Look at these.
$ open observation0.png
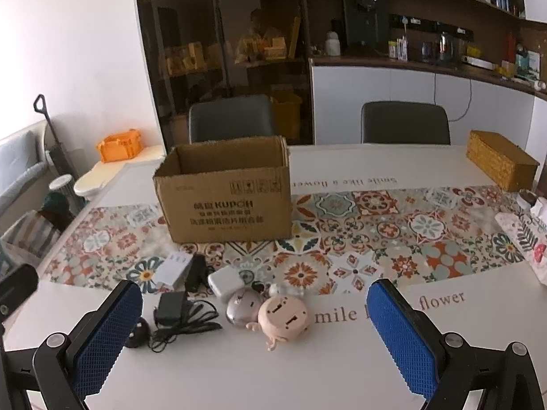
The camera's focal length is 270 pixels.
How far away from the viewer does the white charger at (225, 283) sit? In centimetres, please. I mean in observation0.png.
39.4cm
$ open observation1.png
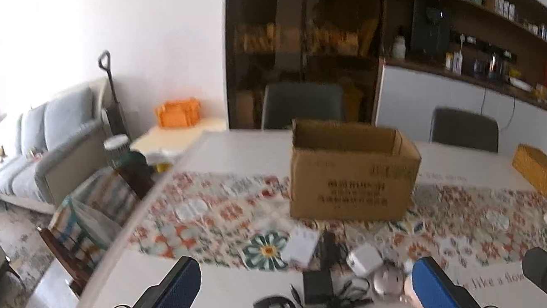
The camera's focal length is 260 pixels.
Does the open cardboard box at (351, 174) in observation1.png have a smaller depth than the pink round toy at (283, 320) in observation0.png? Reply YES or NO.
NO
